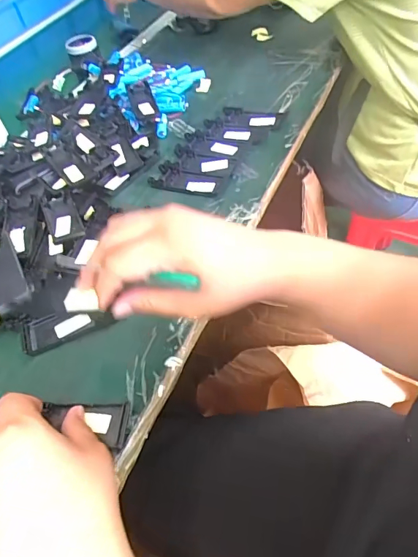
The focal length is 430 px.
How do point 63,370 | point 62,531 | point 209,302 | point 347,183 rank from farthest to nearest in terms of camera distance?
point 347,183 → point 63,370 → point 209,302 → point 62,531

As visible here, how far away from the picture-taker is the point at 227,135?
0.607 m

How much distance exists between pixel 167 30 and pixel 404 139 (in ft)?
1.792

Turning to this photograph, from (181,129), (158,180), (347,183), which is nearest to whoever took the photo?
(158,180)

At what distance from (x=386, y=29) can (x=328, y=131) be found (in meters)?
0.184

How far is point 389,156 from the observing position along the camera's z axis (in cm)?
75.0

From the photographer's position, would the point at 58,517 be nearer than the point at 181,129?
Yes

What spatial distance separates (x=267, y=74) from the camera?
2.378 ft

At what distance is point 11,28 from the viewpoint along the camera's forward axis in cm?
99.5

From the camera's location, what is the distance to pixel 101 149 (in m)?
0.574

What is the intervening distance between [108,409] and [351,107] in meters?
0.659

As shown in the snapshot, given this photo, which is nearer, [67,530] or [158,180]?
[67,530]

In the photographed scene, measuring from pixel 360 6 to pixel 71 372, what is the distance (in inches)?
23.83

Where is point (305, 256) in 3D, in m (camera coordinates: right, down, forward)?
(0.079, -0.018, 0.350)

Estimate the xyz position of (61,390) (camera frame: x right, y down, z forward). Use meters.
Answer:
(-0.139, 0.105, 0.403)

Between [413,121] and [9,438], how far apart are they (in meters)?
0.717

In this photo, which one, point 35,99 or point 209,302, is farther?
point 35,99

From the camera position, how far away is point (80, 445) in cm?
30.0

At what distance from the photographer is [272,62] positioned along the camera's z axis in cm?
76.8

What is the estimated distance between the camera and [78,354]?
1.365 feet

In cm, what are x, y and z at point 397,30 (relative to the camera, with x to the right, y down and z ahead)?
(27.1, -35.8, 61.8)

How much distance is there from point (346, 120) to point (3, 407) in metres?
0.710

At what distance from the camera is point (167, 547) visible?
0.507 m
